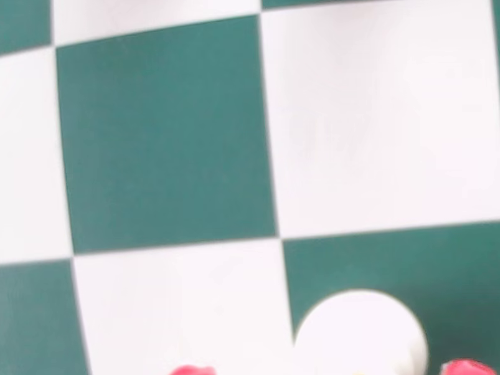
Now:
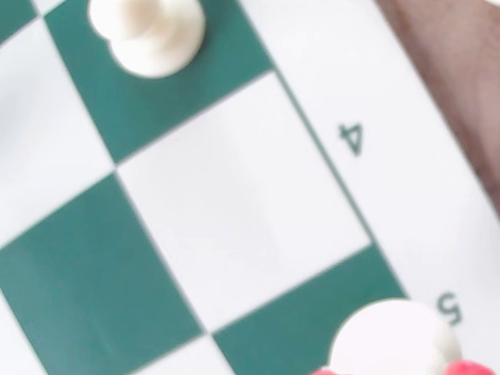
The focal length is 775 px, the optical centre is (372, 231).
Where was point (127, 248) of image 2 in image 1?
out of view
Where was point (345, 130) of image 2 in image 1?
out of view
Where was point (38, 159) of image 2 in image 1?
out of view
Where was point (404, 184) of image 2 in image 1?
out of view
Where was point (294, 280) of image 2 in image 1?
out of view
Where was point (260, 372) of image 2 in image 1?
out of view
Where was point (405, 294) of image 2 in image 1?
out of view
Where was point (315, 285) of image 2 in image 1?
out of view
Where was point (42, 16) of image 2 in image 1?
out of view
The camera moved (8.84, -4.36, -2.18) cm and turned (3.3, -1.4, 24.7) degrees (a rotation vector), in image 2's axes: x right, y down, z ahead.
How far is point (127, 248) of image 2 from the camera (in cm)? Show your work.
Same point in image 1: out of view, so can't triangulate
Depth ≈ 14.5 cm
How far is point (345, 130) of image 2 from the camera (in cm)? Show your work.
Same point in image 1: out of view, so can't triangulate
Depth ≈ 14.3 cm
